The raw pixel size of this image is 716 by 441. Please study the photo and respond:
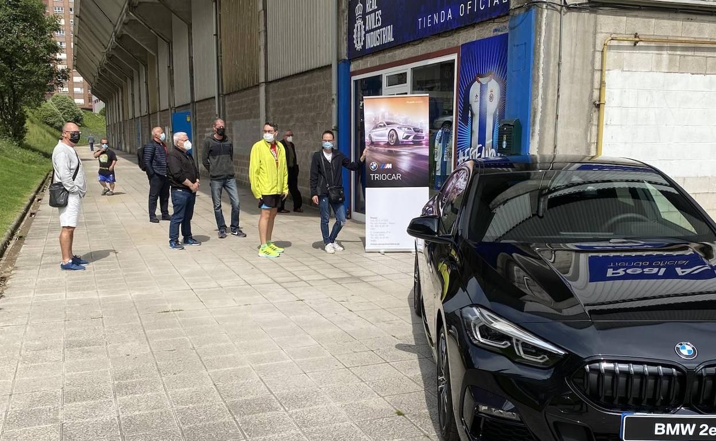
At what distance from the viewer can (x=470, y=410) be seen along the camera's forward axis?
8.90ft

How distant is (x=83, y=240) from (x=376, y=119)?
554cm

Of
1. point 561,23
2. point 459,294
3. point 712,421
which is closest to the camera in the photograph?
point 712,421

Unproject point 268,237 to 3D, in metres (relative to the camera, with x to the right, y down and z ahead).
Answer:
(-1.36, 0.27, 9.34)

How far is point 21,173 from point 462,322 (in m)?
23.3

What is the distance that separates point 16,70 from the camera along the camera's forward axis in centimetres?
3109

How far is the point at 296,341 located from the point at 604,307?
3021 mm

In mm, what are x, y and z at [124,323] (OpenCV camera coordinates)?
(-2163, 958, 5676)

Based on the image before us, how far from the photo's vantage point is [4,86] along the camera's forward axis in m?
30.6

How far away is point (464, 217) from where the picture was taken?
381cm

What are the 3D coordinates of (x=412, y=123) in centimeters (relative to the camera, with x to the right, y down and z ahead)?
(79, -143, 899)

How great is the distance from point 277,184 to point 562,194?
5.57 metres

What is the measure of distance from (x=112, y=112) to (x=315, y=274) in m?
71.6

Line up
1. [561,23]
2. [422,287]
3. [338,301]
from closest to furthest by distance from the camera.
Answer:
[422,287], [338,301], [561,23]

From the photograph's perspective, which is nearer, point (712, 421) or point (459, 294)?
point (712, 421)

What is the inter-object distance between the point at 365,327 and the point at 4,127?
110 ft

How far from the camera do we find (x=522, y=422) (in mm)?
2512

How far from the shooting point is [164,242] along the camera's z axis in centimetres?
1041

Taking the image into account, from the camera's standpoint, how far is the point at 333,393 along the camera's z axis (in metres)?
4.10

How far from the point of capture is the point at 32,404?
3.92 meters

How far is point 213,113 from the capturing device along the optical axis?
2422 cm

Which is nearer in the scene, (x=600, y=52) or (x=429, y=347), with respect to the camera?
(x=429, y=347)

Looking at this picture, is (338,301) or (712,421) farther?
(338,301)
